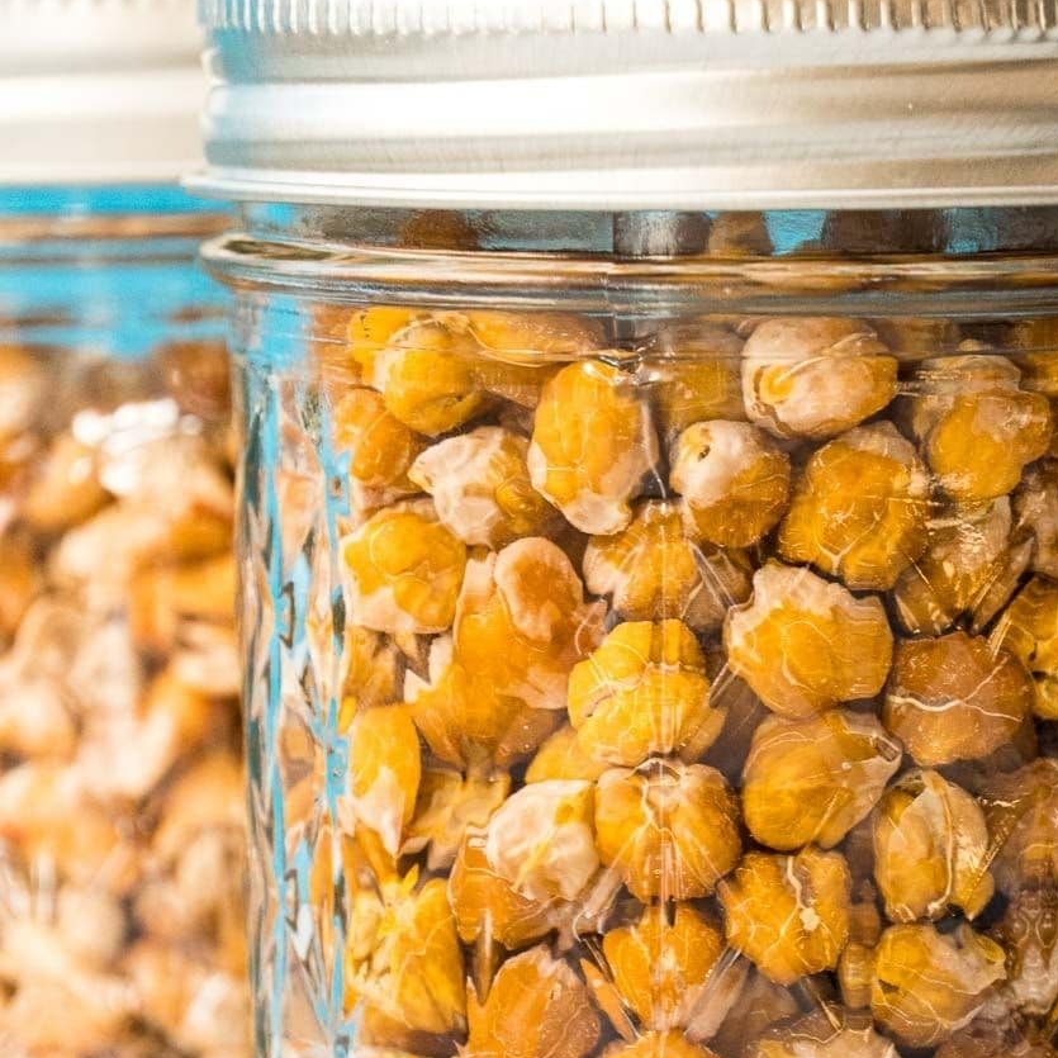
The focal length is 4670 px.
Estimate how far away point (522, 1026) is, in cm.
31.6
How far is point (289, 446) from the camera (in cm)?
33.0
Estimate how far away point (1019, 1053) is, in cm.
31.8
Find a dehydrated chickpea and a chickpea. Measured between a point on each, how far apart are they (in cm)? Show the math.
Dehydrated chickpea: pixel (408, 968), depth ~ 32.1 cm
Chickpea: pixel (591, 444), depth ~ 30.9 cm
Offset across the image ~ 3.8 cm
Depth offset = 32.1 - 30.9 = 1.2 cm
Straight-line distance = sqrt(offset across the image**2 + depth offset**2) = sqrt(3.8**2 + 1.2**2) = 4.0 cm
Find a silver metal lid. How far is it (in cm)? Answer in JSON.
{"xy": [744, 85], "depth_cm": 30.5}
